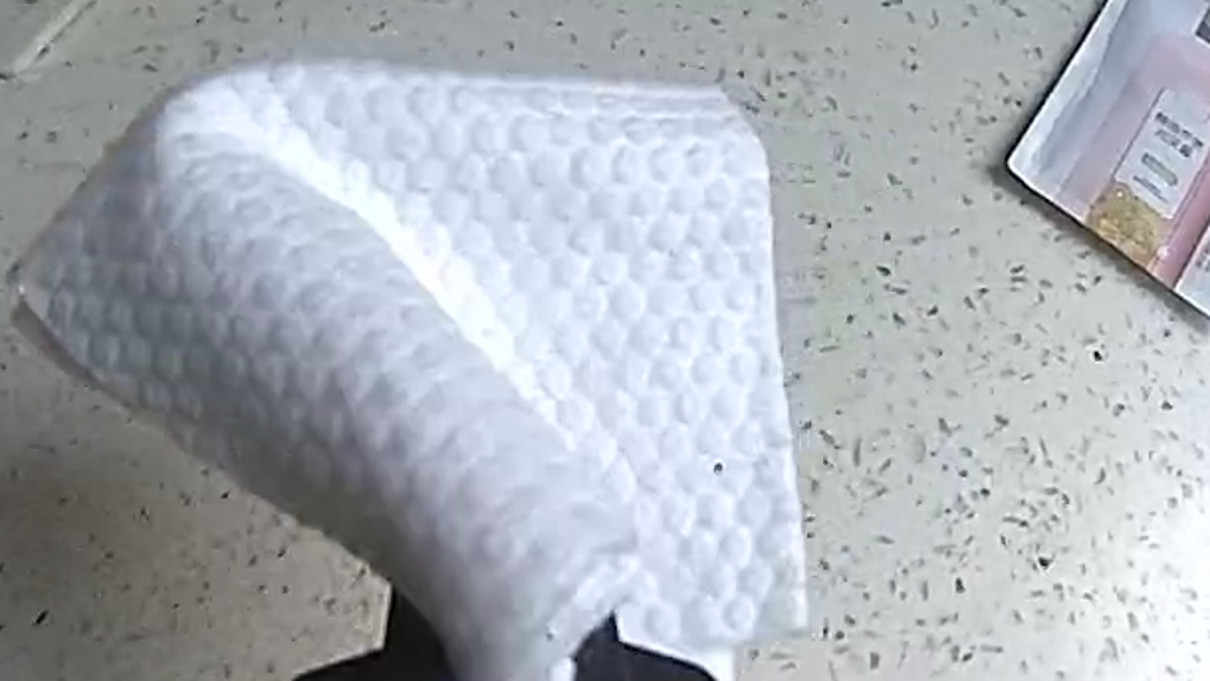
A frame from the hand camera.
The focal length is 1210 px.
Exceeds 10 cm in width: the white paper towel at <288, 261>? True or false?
false
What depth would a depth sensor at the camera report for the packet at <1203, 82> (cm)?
23.6 cm
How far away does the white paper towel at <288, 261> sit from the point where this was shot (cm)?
10.7 cm
